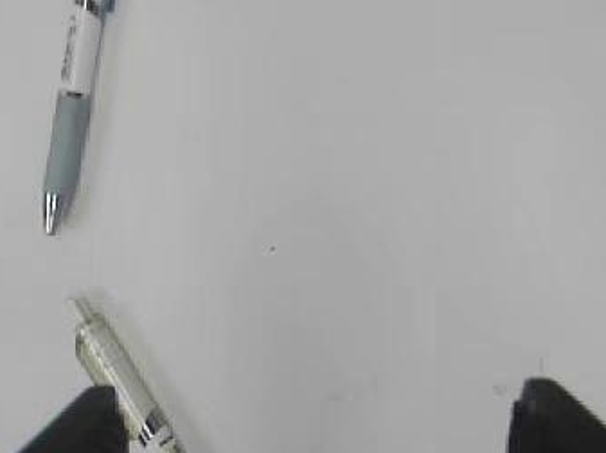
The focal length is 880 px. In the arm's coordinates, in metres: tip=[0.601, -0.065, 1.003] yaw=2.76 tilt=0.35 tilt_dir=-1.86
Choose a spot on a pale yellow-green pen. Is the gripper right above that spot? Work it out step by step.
Pale yellow-green pen: pixel (101, 355)
Where the gripper would land: (323, 242)
Gap right in the picture ≈ -0.085 m
Gap up in the picture ≈ -0.042 m
Picture right, in the arm's axes = (cos(yaw), sin(yaw)) = (cos(2.76), sin(2.76)) = (-0.928, 0.372)
Picture up, in the arm's axes = (-sin(yaw), cos(yaw)) = (-0.372, -0.928)
Move = gap right · picture right + gap up · picture up = -0.085 · (-0.928, 0.372) + (-0.042) · (-0.372, -0.928) = (0.095, 0.007) m
New position = tip + move = (0.601, -0.065) + (0.095, 0.007) = (0.696, -0.058) m
Distance to move = √(0.095² + 0.007²) = 0.095 m
Lined up (within 0.02 m)? 0.095 ≥ 0.02, so no
